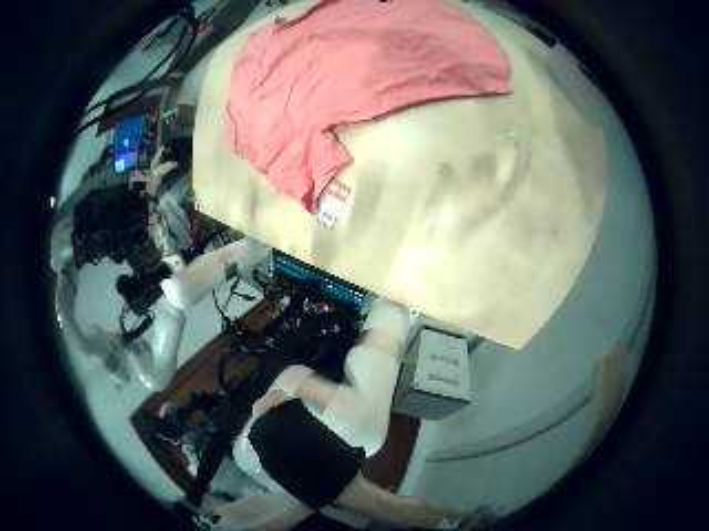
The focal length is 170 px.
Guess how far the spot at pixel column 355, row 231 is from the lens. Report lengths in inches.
12.4 in

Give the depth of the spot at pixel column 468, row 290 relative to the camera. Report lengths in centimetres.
26.7 cm

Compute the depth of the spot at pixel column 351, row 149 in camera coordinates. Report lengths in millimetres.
250 mm

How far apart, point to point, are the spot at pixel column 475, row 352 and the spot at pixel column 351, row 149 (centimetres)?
144.8 cm

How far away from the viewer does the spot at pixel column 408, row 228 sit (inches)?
10.7 in

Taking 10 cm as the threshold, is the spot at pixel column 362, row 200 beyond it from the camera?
yes

